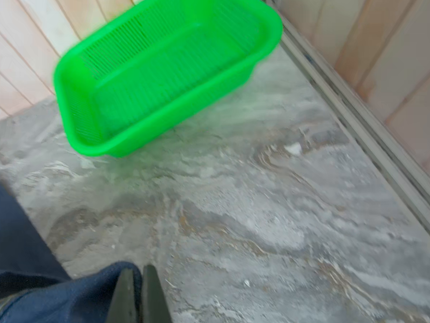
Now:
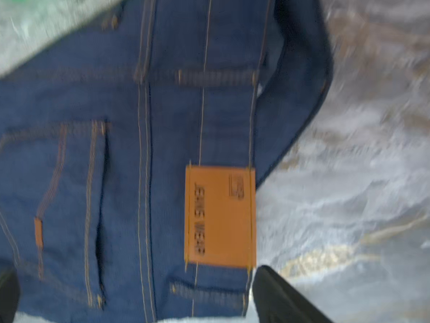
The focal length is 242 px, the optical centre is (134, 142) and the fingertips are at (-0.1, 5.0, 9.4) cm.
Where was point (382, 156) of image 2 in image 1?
out of view
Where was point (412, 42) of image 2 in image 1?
[374, 301]
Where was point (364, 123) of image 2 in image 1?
out of view
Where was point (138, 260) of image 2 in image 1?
out of view
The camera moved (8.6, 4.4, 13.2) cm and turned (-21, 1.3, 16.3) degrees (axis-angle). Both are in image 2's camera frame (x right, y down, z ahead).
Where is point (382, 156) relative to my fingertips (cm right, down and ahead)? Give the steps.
Same point in image 1: out of view, so can't triangulate
Depth: about 17.1 cm
Right of the camera = (x - centre x) * depth / focal length = (382 - 134) * 17.1 / 242 = 17.5 cm
Down from the camera = (y - centre y) * depth / focal length = (156 - 142) * 17.1 / 242 = 1.0 cm
Offset = (right, down, depth) - fingertips = (17.5, 1.0, 17.1) - (-0.1, 5.0, 9.4) = (17.6, -4.0, 7.7) cm
Between the fingers? no
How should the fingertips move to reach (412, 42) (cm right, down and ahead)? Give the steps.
Same point in image 1: (374, 301)
Lens distortion: small, but non-square pixels can throw off triangulation
Depth: about 16.6 cm
Right of the camera: about 19.2 cm
Down from the camera: about -6.4 cm
Offset = (right, down, depth) - fingertips = (19.2, -6.4, 16.6) - (-0.1, 5.0, 9.4) = (19.3, -11.4, 7.2) cm
Between the fingers? no
